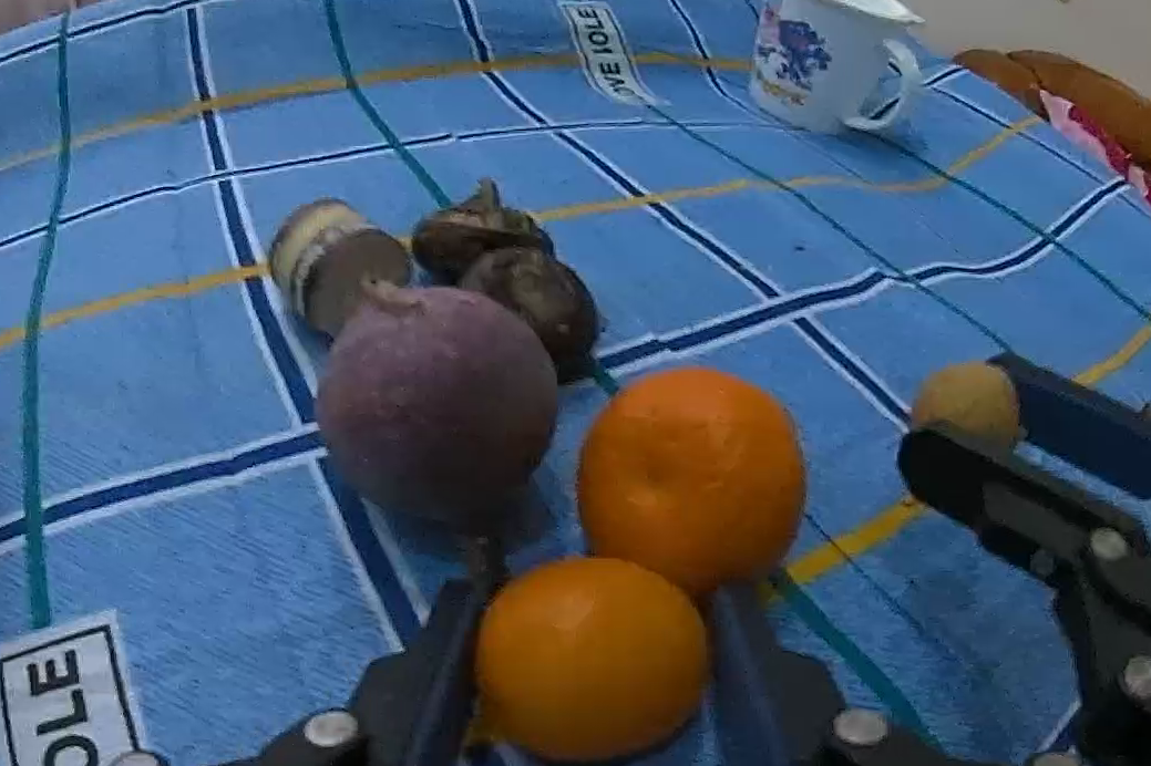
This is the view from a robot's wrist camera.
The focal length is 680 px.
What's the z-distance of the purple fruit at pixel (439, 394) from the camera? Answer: 11.8 cm
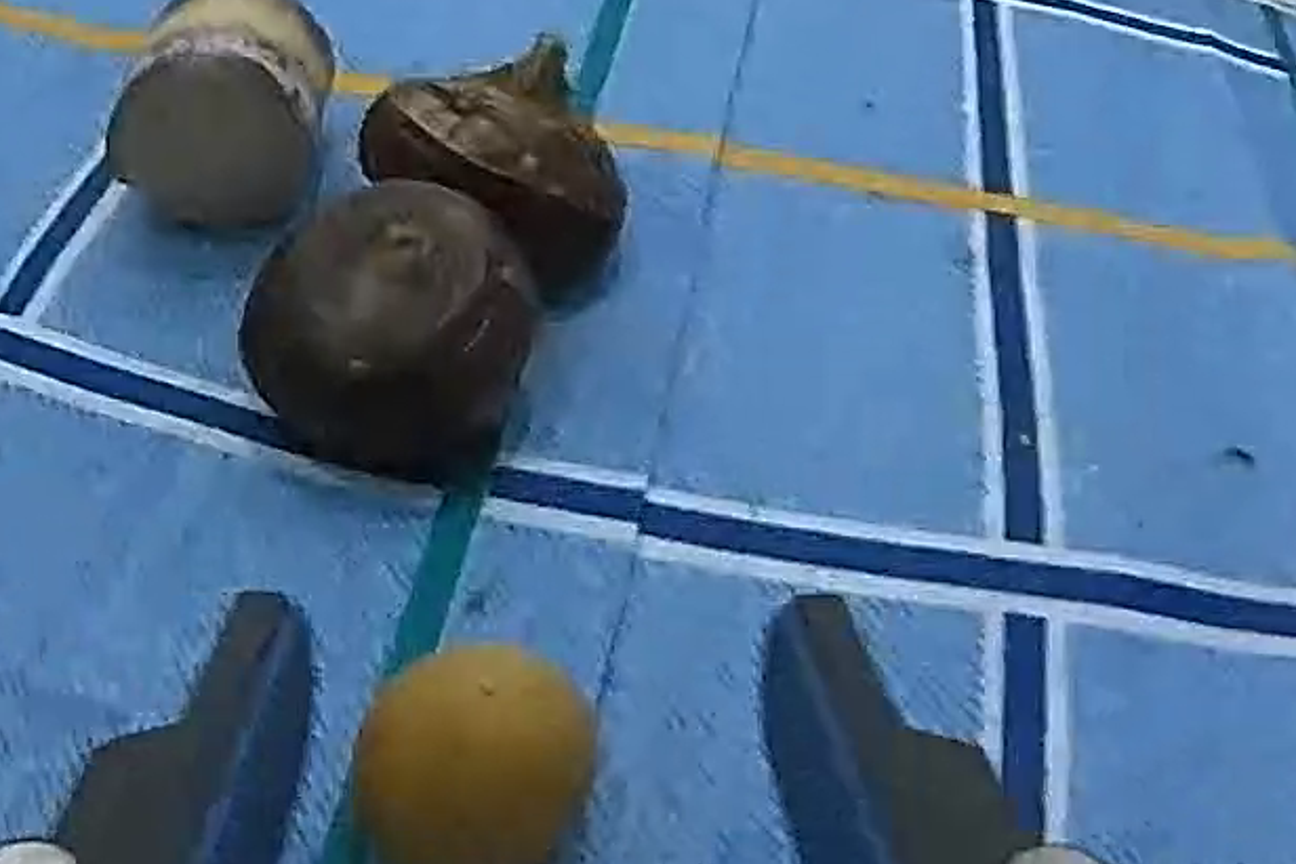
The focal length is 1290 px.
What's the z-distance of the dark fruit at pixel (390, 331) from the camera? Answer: 16.4 cm
